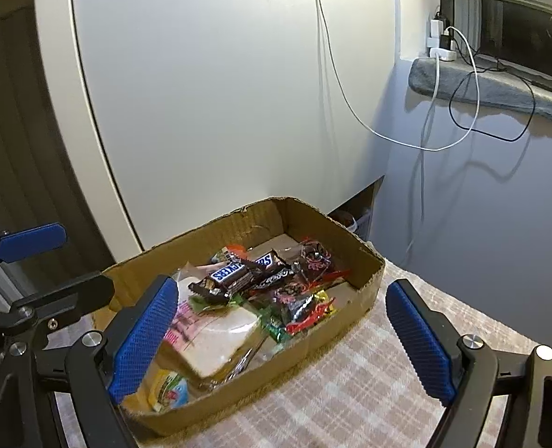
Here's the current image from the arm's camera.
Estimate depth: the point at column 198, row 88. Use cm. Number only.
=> 31.3
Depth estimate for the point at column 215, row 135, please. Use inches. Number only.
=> 14.3
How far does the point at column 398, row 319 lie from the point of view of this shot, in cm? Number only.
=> 10.0
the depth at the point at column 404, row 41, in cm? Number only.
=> 53.3
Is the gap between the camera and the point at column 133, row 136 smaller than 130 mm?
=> No.
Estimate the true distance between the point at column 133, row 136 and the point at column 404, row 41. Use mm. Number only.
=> 619
